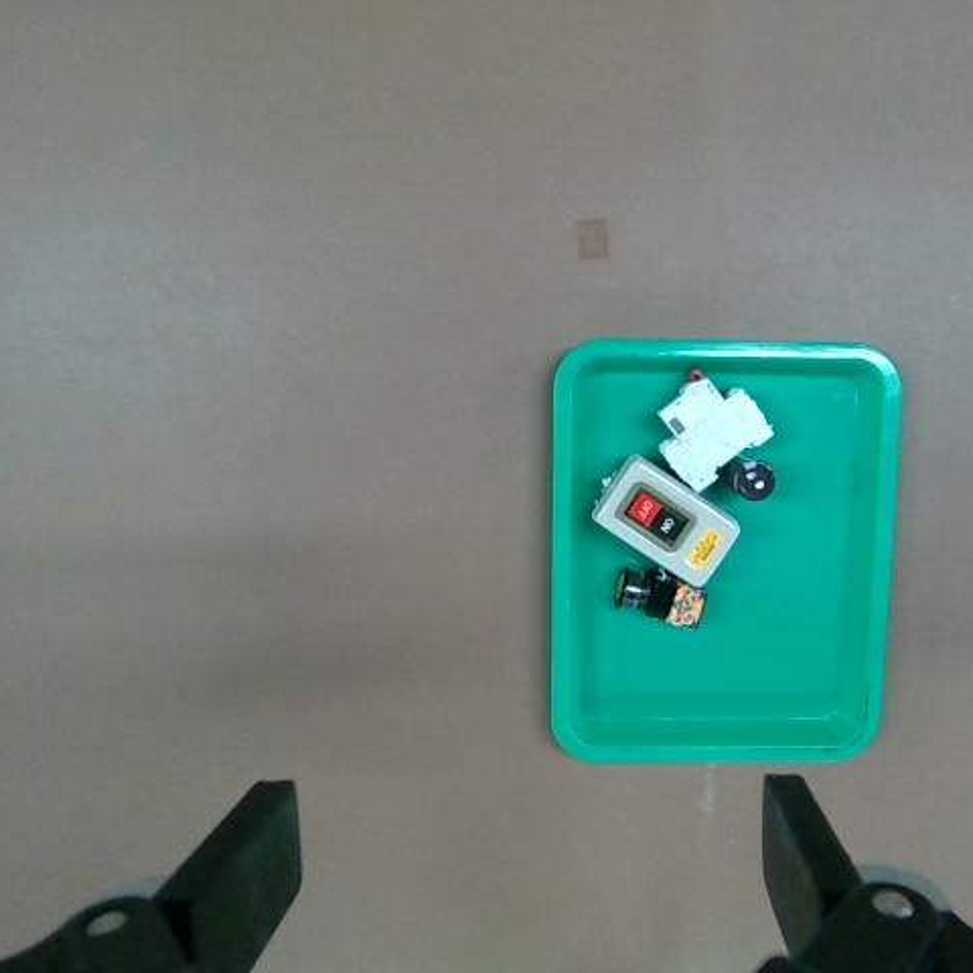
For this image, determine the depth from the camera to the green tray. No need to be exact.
64 cm
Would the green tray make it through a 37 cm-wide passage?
yes
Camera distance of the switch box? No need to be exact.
57 cm
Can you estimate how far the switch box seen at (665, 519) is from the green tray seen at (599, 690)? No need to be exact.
16 cm
